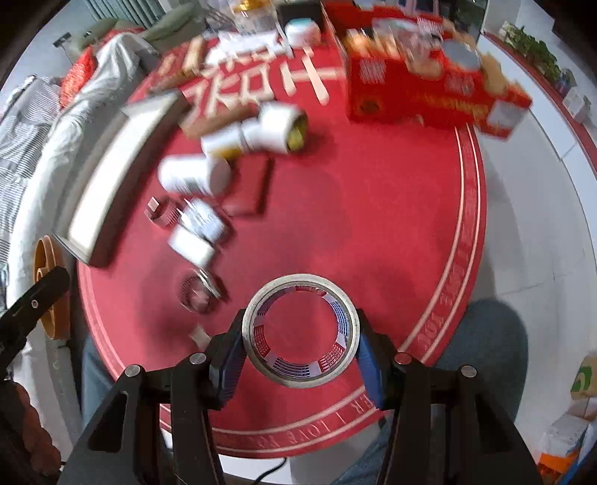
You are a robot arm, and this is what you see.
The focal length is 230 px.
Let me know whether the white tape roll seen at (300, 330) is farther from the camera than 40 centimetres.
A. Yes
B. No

B. No

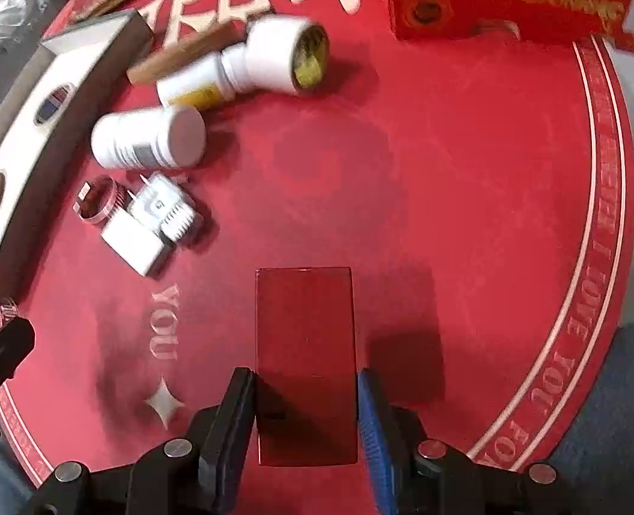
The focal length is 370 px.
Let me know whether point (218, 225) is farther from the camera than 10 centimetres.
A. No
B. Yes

B. Yes

